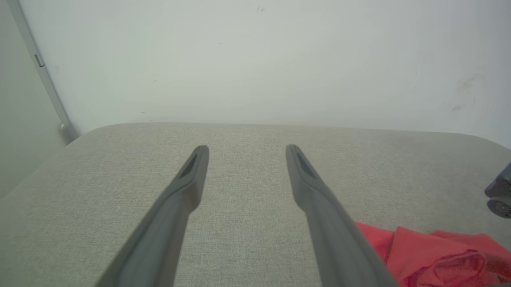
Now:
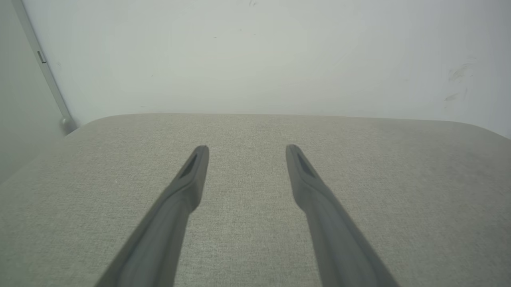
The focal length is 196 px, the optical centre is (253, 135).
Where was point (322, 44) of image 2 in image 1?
[325, 48]
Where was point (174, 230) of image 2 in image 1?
on the gripper
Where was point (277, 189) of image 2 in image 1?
[282, 205]
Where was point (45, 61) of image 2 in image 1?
[43, 65]
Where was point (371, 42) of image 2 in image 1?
[373, 45]
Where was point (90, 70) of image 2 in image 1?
[88, 74]
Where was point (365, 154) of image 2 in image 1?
[369, 164]
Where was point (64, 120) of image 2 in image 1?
[62, 125]
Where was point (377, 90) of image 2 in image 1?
[379, 94]
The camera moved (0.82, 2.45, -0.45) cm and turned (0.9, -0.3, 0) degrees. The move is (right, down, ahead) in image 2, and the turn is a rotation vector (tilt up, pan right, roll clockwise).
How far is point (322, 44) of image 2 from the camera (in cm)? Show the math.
In image 1: (325, 48)
Lens distortion: small
Corrected for the turn = (325, 48) rotated by (-0.9, 0.3, 0) degrees = (326, 51)
Disparity in y = 51 - 44 = 7 px, too small to triangulate
Depth ≈ 59.7 cm
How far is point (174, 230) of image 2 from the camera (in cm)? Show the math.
In image 1: it moves with the camera, so can't triangulate
Depth ≈ 6.5 cm
